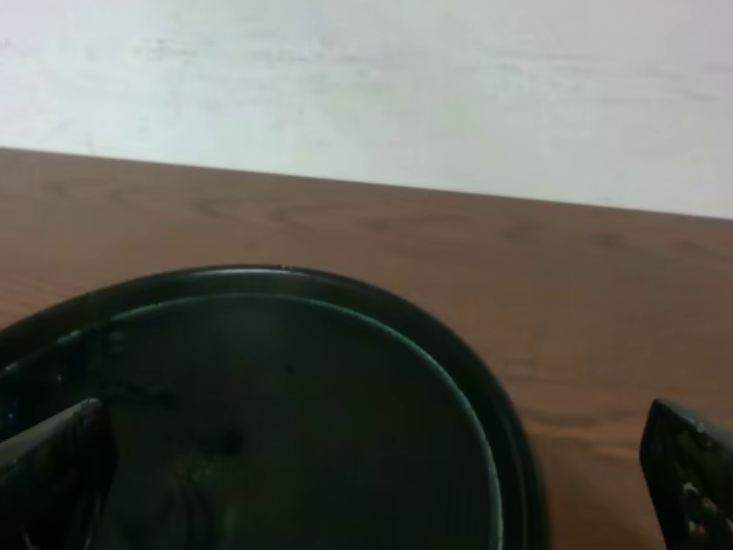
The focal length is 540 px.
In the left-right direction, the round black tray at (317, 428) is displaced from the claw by 0.031m to the left.
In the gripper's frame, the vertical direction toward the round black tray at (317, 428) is down.
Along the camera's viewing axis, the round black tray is 0.309m out.
